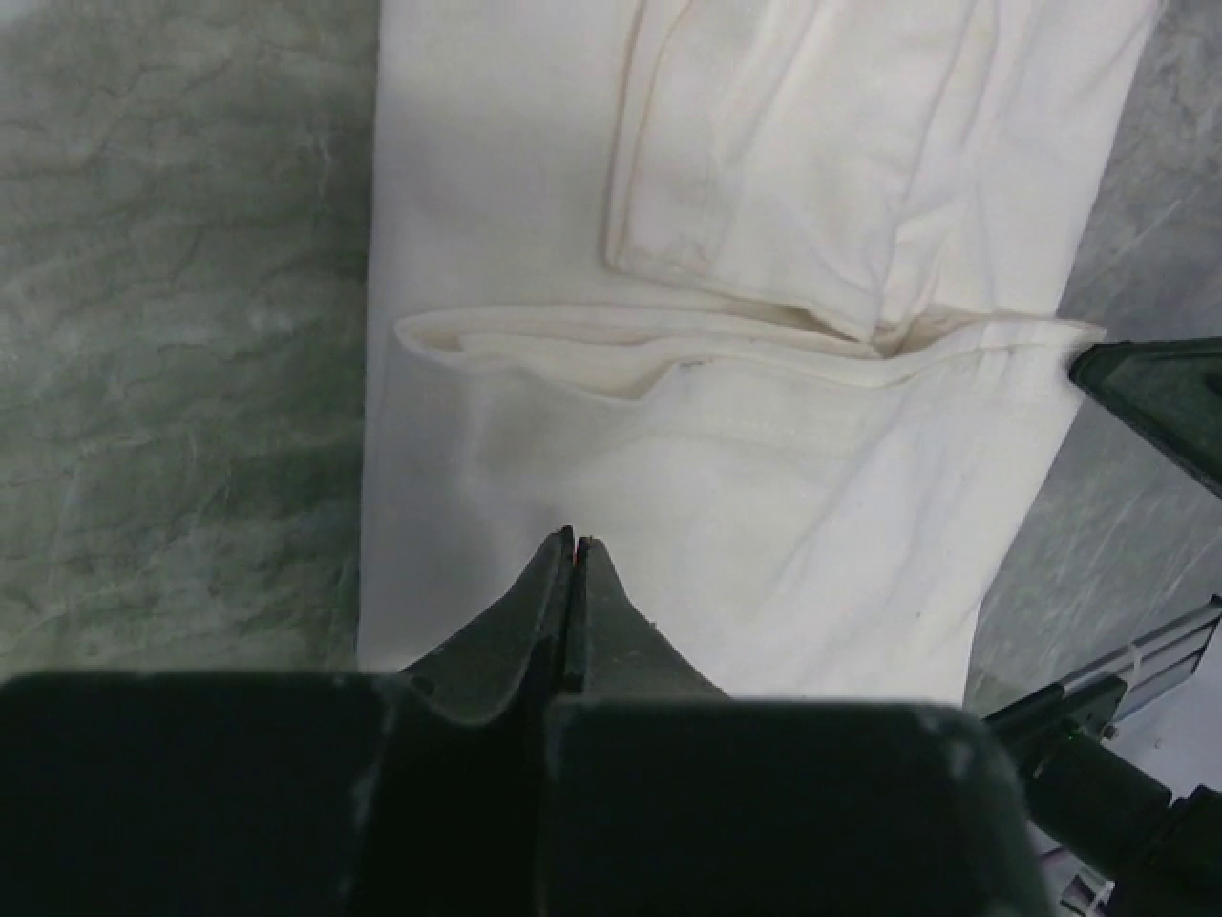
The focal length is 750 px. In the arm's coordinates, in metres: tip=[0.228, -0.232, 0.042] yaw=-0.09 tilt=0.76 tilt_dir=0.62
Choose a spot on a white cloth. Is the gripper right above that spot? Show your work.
White cloth: pixel (808, 497)
Going straight down, the gripper lands at: (522, 508)
Offset right in the image ≈ 0.085 m
Offset up in the image ≈ -0.016 m
Image right, in the arm's axes = (cos(yaw), sin(yaw)) = (cos(-0.09), sin(-0.09)) = (0.996, -0.090)
Image up, in the arm's axes = (-sin(yaw), cos(yaw)) = (0.090, 0.996)
Move = offset right × image right + offset up × image up = 0.085 × (0.996, -0.090) + (-0.016) × (0.090, 0.996) = (0.083, -0.024) m
Goal = tip + move = (0.228, -0.232) + (0.083, -0.024) = (0.311, -0.256) m
Length of the move = √(0.083² + (-0.024)²) = 0.086 m
Lined up (within 0.02 m)? 0.086 ≥ 0.02, so no
